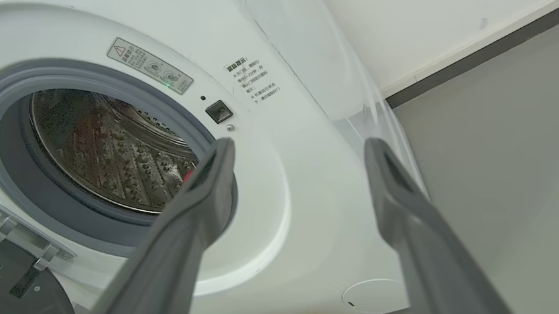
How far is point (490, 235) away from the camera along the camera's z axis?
22.17 inches

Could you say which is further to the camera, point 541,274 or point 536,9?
point 536,9

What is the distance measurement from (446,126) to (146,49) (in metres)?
0.730

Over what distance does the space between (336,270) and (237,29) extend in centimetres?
36.7

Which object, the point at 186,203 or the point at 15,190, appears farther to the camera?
the point at 15,190

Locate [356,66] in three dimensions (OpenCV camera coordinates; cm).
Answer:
(16.3, -19.4, 68.3)

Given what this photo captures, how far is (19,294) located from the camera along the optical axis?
0.506 metres

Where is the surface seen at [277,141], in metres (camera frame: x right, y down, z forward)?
(-0.002, -0.017, 0.346)

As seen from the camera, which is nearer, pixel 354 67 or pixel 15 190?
pixel 15 190

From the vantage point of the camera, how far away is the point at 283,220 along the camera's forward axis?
446mm

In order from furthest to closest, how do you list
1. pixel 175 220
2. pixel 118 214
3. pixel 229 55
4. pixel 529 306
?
1. pixel 118 214
2. pixel 529 306
3. pixel 229 55
4. pixel 175 220

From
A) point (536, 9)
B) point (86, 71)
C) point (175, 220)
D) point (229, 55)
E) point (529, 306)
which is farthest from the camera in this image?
point (536, 9)

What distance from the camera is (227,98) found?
33.8 cm

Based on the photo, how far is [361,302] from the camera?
0.544m

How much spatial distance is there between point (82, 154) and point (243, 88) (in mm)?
503

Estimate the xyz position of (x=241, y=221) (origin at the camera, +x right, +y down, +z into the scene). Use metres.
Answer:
(-0.052, 0.088, 0.469)

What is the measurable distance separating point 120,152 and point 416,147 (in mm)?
723

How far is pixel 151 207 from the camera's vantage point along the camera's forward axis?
640mm

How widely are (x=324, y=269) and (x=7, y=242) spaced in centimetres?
47.6

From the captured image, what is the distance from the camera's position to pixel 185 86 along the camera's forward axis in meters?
0.336

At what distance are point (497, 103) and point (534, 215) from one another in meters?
0.316

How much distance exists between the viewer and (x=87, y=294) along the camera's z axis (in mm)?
599

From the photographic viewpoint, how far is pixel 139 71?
332 millimetres
